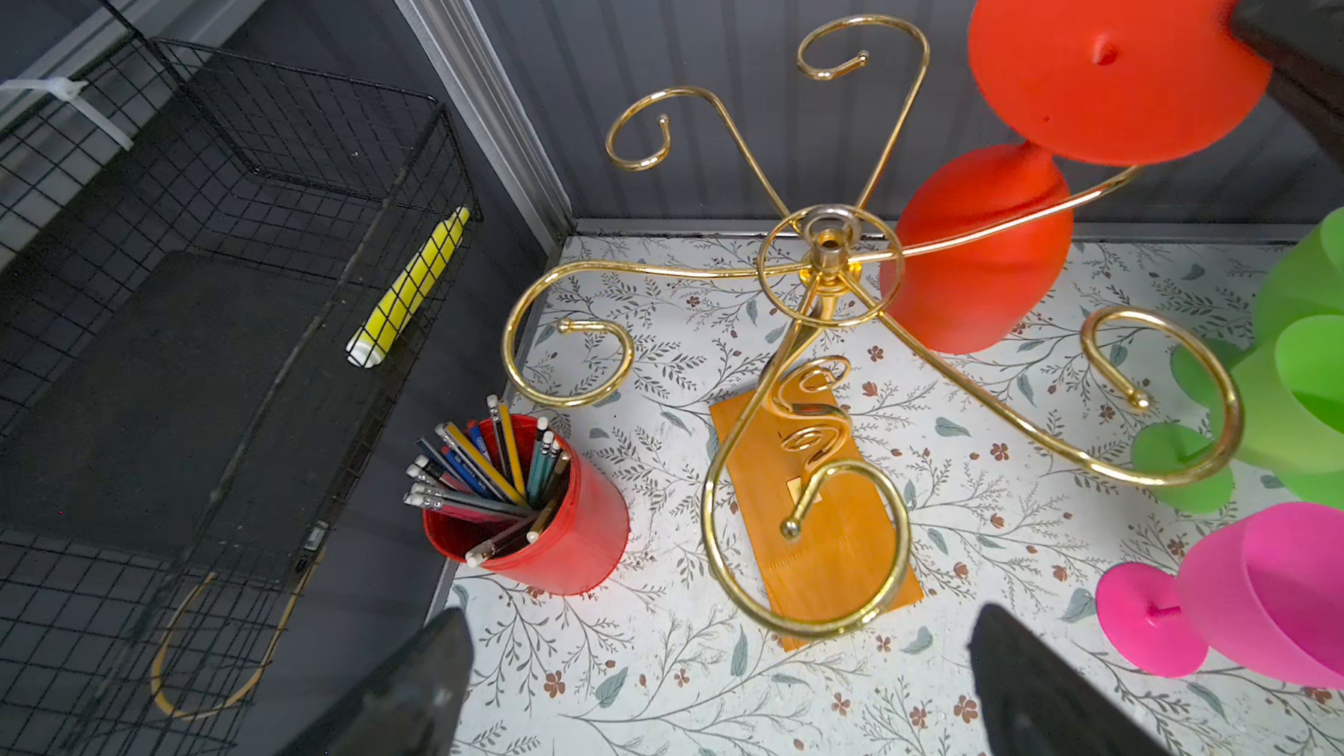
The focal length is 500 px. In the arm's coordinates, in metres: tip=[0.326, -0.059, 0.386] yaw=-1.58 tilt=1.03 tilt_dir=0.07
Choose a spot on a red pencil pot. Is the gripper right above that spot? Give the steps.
Red pencil pot: at (566, 564)
Spot straight below the gripper: (777, 673)
Offset right in the image ~ -0.153 m
Offset up in the image ~ 0.068 m
Image right, in the arm's axes = (cos(yaw), sin(yaw)) = (cos(-1.58), sin(-1.58)) = (-0.009, -1.000)
Image up, in the arm's axes = (-sin(yaw), cos(yaw)) = (1.000, -0.009)
Move = offset right * image right + offset up * image up = -0.153 * (-0.009, -1.000) + 0.068 * (1.000, -0.009) = (0.069, 0.152) m
New position = tip + move = (0.326, -0.059) + (0.069, 0.152) = (0.395, 0.093) m
Distance to move = sqrt(0.069**2 + 0.152**2) = 0.167 m
Lined up (within 0.02 m)? 0.167 >= 0.02, so no
